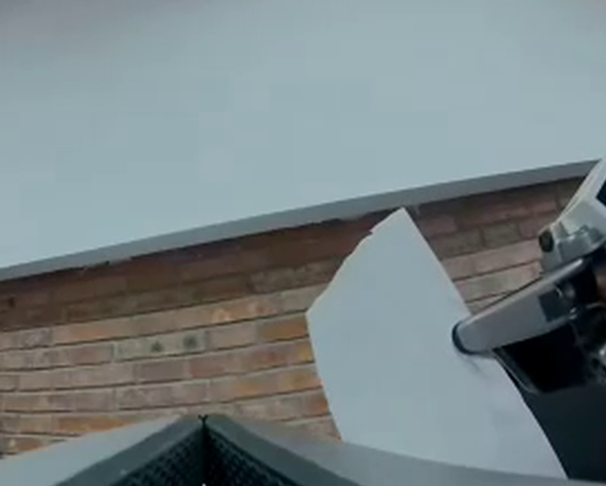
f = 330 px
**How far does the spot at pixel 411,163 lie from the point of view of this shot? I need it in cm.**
79.0 cm

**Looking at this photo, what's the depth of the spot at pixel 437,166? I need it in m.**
0.796 m

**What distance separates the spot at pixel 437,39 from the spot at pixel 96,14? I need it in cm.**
118.2 cm

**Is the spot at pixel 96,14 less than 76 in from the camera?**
Yep

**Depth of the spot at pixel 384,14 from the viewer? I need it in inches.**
39.0 in

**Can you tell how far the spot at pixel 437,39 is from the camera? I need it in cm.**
96.6 cm

